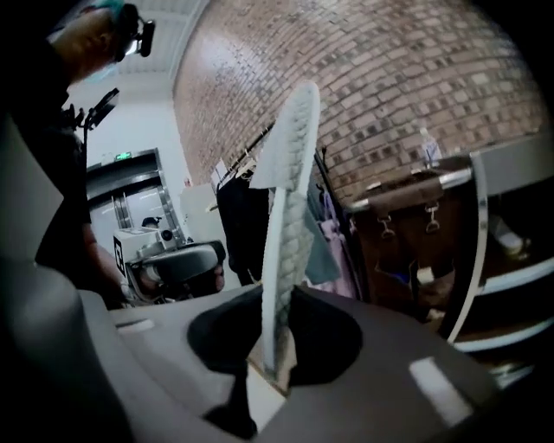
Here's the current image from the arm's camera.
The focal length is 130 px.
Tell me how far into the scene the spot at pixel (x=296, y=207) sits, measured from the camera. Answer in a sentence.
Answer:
Along the camera's viewing axis, the spot at pixel (x=296, y=207) is 3.6 inches out.
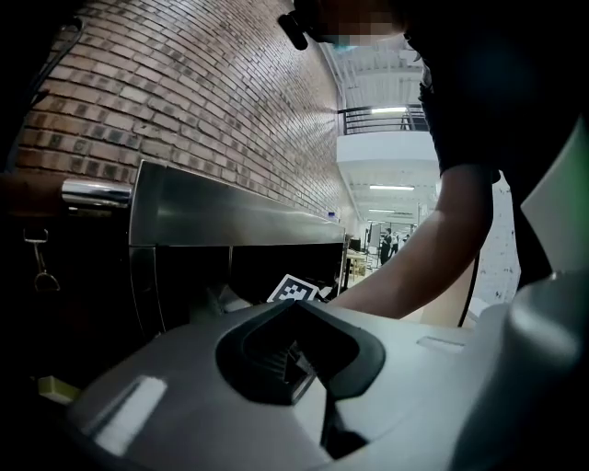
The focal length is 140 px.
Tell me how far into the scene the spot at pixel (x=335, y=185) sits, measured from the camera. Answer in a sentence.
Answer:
Along the camera's viewing axis, the spot at pixel (x=335, y=185) is 98.3 inches out.
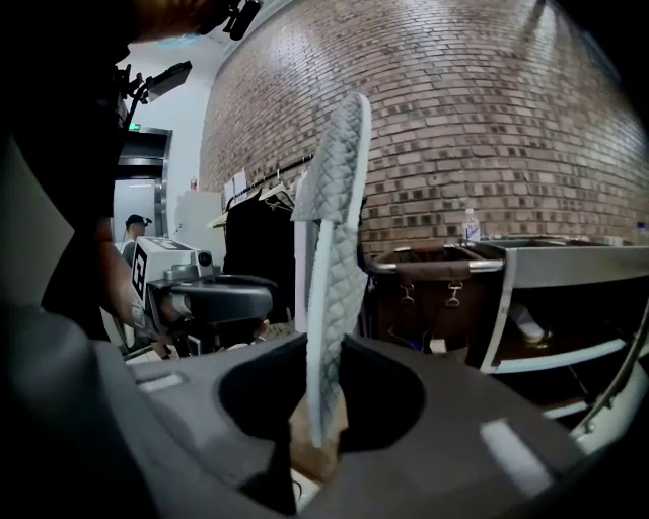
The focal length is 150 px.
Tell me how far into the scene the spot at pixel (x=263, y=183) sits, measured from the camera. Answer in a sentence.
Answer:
Along the camera's viewing axis, the spot at pixel (x=263, y=183) is 33.6 inches out.
